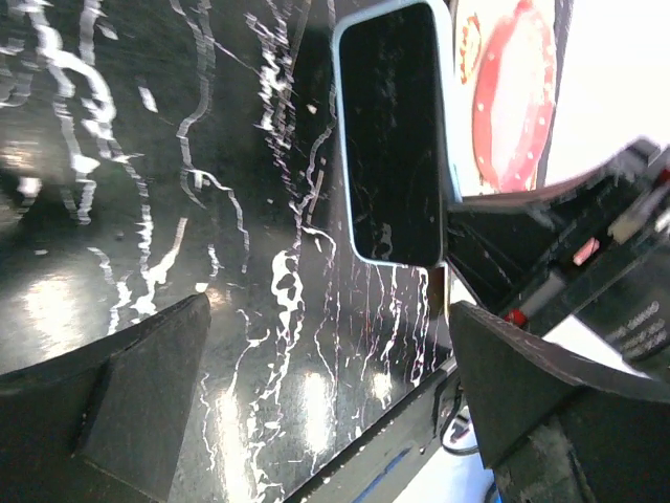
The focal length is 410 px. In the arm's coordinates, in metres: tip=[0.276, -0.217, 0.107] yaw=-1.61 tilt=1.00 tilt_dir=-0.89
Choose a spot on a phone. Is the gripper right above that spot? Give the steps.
Phone: pixel (392, 47)
Going straight down, the gripper lands at: (189, 258)
Error right in the image ≈ 0.088 m
Error up in the image ≈ 0.106 m
Image right, in the arm's axes = (cos(yaw), sin(yaw)) = (cos(-1.61), sin(-1.61)) = (-0.039, -0.999)
Image up, in the arm's axes = (-sin(yaw), cos(yaw)) = (0.999, -0.039)
Move = error right × image right + error up × image up = 0.088 × (-0.039, -0.999) + 0.106 × (0.999, -0.039) = (0.102, -0.092) m
New position = tip + move = (0.276, -0.217) + (0.102, -0.092) = (0.378, -0.309) m
Distance to move = √(0.102² + (-0.092)²) = 0.137 m
Lined up (within 0.02 m)? 0.137 ≥ 0.02, so no
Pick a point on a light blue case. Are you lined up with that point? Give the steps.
Light blue case: pixel (450, 140)
Going straight down, the gripper lands at: (189, 258)
Error right in the image ≈ 0.111 m
Error up in the image ≈ 0.060 m
Image right, in the arm's axes = (cos(yaw), sin(yaw)) = (cos(-1.61), sin(-1.61)) = (-0.039, -0.999)
Image up, in the arm's axes = (-sin(yaw), cos(yaw)) = (0.999, -0.039)
Move = error right × image right + error up × image up = 0.111 × (-0.039, -0.999) + 0.060 × (0.999, -0.039) = (0.056, -0.113) m
New position = tip + move = (0.276, -0.217) + (0.056, -0.113) = (0.332, -0.330) m
Distance to move = √(0.056² + (-0.113)²) = 0.126 m
Lined up (within 0.02 m)? 0.126 ≥ 0.02, so no
